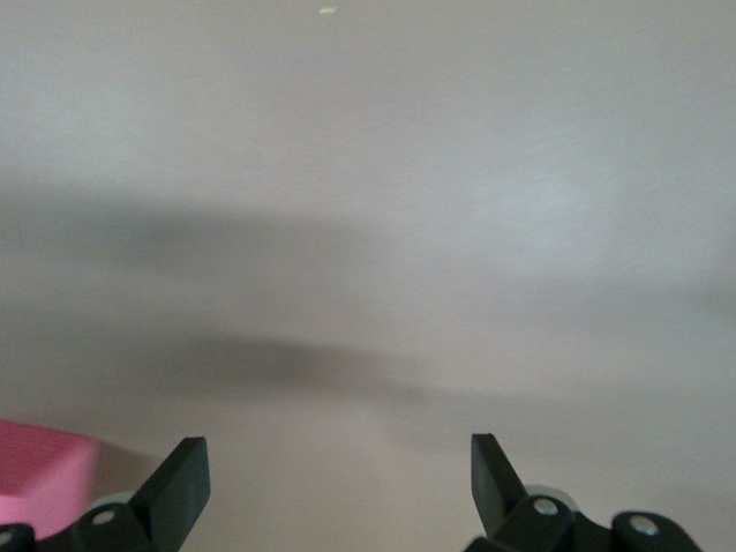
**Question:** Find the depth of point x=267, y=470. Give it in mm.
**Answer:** It's 266 millimeters away.

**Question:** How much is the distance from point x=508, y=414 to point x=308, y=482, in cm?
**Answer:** Close to 13 centimeters.

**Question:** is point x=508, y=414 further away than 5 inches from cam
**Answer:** Yes.

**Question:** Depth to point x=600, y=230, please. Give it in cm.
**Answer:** Maybe 25 centimeters.

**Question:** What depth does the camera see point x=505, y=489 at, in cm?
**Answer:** Around 11 centimeters.

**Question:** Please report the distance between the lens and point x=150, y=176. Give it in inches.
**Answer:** 10 inches.

